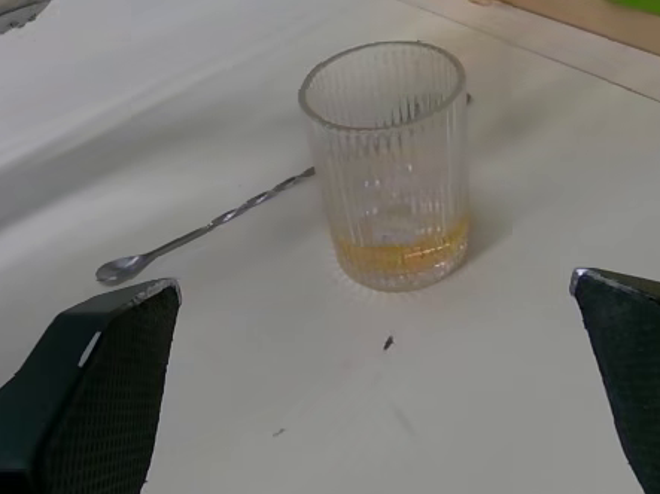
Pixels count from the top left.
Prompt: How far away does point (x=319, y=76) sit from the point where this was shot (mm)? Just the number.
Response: 250

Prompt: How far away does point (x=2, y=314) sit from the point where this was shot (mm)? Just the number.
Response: 306

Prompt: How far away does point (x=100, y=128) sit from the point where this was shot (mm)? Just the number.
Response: 425

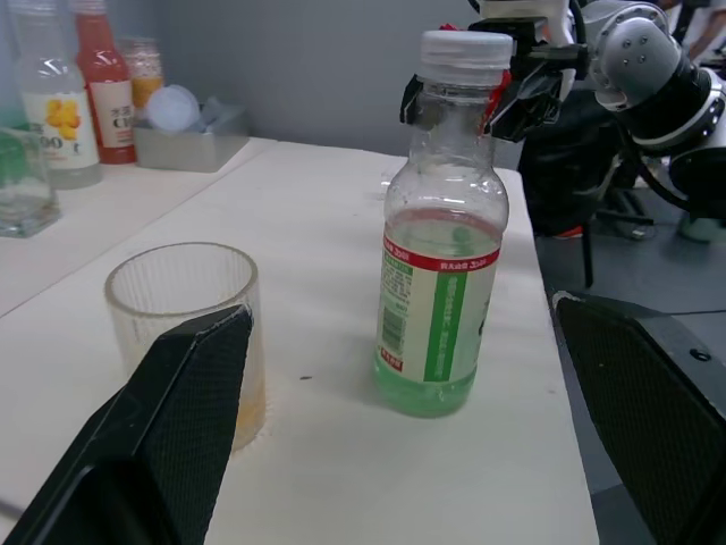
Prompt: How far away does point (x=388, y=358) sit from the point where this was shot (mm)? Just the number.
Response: 251

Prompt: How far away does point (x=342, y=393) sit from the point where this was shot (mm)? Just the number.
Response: 275

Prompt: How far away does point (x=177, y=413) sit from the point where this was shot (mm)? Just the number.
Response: 64

